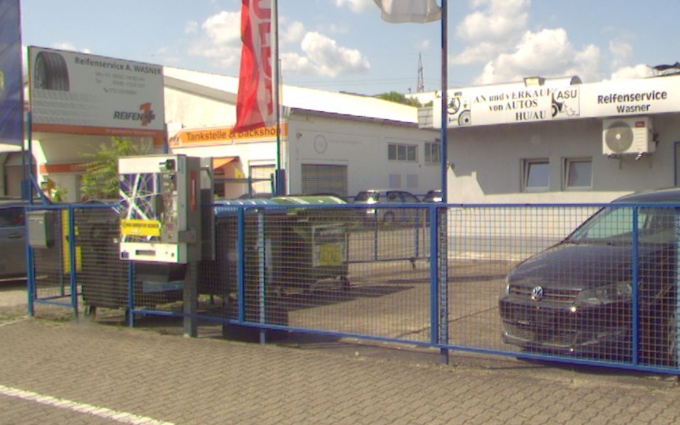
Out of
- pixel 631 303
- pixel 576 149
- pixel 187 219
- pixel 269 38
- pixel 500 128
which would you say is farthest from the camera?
pixel 500 128

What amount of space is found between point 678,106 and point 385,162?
74.0 ft

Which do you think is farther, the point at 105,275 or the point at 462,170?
the point at 462,170

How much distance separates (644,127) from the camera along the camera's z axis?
13.7m

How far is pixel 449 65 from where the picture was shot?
6.29 meters

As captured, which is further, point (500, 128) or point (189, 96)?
point (189, 96)

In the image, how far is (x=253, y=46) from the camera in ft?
42.0

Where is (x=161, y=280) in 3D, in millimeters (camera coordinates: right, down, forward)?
(-1737, 651, 8201)

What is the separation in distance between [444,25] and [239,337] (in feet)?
12.4

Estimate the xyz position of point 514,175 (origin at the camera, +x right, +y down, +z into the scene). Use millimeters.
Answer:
(3731, -763, 16135)

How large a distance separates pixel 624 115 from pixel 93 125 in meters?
8.98

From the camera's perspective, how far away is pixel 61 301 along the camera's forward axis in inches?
467

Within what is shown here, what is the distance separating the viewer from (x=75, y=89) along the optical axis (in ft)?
34.8

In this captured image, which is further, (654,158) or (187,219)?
(654,158)

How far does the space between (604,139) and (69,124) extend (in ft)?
30.2

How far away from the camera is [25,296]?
1252 cm

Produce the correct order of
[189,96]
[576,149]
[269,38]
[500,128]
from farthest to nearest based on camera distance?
[189,96] → [500,128] → [576,149] → [269,38]

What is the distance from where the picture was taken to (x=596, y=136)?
586 inches

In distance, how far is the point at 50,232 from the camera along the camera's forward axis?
32.2ft

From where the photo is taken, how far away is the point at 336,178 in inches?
1298

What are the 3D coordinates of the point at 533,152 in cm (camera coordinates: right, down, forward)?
(407, -121, 1583)

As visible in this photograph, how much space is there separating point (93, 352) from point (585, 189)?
419 inches

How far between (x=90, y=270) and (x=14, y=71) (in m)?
10.6
